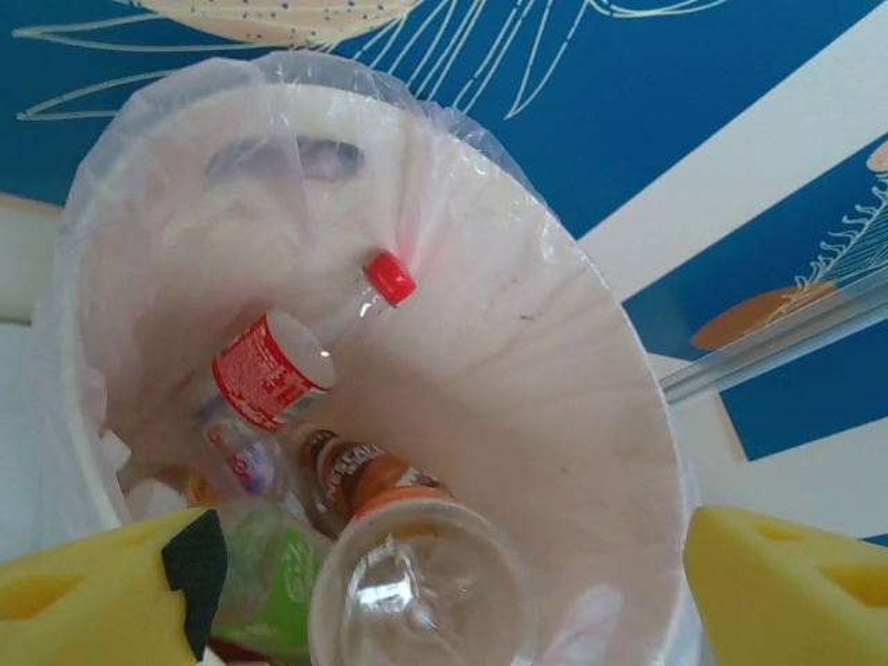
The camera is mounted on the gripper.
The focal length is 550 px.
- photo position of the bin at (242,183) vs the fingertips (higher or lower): Higher
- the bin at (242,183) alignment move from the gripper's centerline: Left: 9 cm / up: 3 cm
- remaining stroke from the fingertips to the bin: 17 cm
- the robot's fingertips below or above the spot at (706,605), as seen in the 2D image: Above
